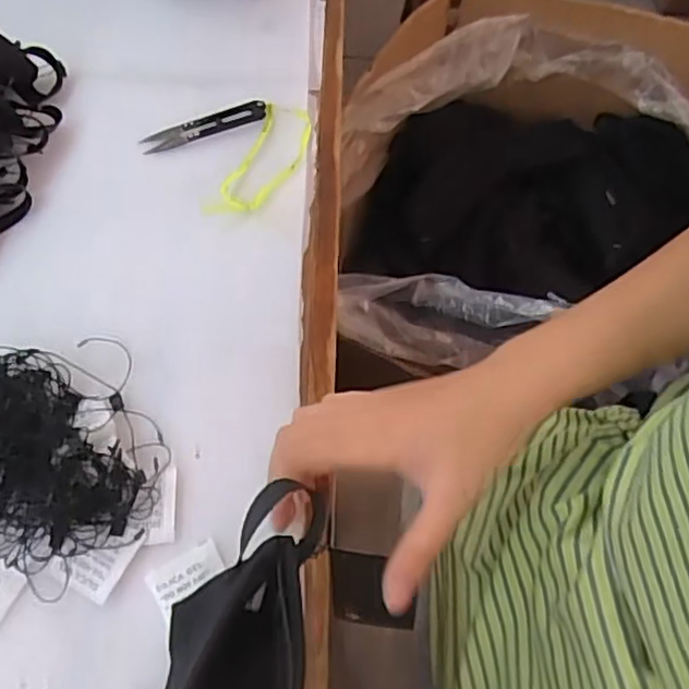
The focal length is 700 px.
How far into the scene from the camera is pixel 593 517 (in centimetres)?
37.4

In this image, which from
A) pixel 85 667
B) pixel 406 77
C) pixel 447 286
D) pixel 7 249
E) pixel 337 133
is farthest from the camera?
pixel 406 77

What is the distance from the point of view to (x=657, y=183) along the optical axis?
1.06 metres

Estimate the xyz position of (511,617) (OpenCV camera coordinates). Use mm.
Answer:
(86, 141, 392)

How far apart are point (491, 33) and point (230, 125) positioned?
1.754 ft

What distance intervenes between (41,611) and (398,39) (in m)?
0.80

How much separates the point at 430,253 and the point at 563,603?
0.79 meters

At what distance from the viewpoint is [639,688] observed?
0.993 feet

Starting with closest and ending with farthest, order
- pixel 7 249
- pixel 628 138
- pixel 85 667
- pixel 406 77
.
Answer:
pixel 85 667
pixel 7 249
pixel 406 77
pixel 628 138

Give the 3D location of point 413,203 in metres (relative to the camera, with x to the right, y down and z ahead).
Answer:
(0.104, -0.219, 1.064)

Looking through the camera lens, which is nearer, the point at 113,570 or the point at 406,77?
the point at 113,570

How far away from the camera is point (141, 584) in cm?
37.9

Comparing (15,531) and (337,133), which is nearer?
(15,531)

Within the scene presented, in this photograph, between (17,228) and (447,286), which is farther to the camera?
(447,286)

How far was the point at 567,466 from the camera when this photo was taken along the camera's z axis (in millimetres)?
403

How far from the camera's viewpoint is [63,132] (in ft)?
1.74

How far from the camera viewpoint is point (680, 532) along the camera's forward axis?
293 millimetres

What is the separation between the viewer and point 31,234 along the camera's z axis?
48.1cm

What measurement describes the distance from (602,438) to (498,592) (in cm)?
10.5

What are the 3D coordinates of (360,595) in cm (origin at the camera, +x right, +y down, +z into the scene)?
(0.9, 15.7, 46.5)

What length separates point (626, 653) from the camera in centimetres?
31.4

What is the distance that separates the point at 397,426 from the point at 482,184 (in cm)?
77.4

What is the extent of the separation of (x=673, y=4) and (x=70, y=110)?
2.04 m
